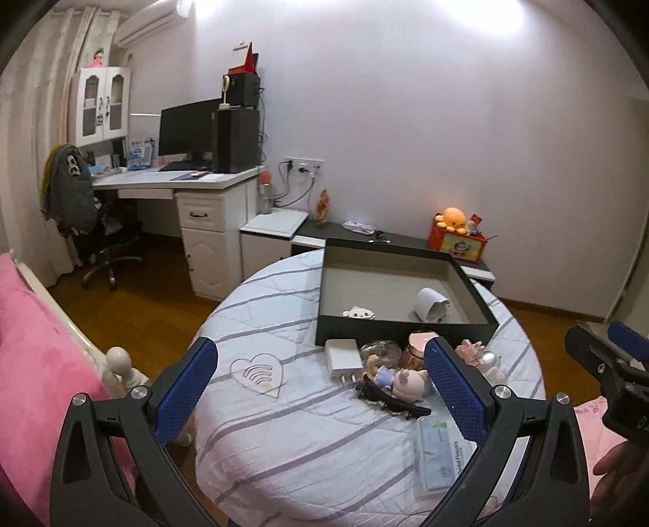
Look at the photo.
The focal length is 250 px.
Do you know how wide the white charger is?

Probably around 4.2 centimeters.

Is the white charger nearer the camera than the black hair clip, or is it the reverse?

The black hair clip is nearer the lens.

Tell me the distance from the camera to the white desk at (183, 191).

Close to 109.5 centimeters.

